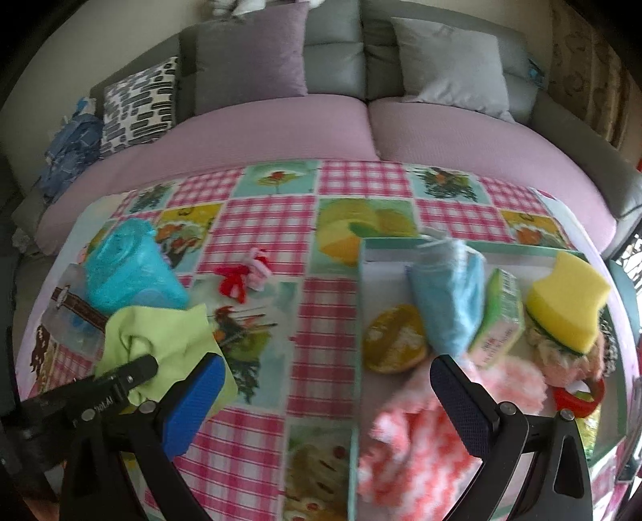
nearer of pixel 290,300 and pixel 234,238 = pixel 290,300
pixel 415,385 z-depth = 13.0 centimetres
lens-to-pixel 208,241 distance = 27.4 centimetres
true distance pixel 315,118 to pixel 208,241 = 43.4 centimetres
